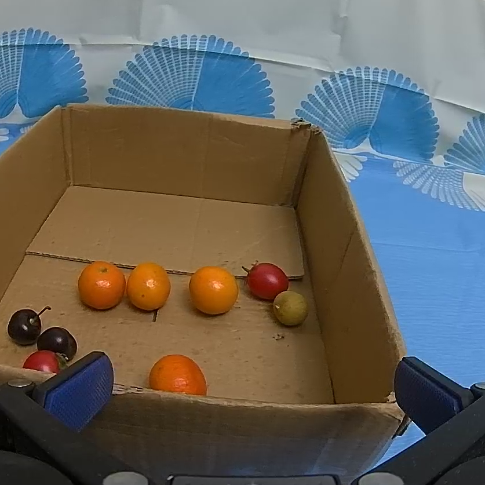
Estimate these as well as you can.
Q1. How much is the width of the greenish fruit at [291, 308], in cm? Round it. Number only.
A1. 3

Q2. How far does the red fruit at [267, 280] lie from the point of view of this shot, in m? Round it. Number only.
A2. 0.36

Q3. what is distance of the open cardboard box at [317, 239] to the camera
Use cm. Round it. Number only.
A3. 39

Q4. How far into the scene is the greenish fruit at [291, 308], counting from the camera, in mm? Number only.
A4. 337

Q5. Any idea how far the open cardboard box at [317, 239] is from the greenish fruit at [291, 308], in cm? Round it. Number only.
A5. 8

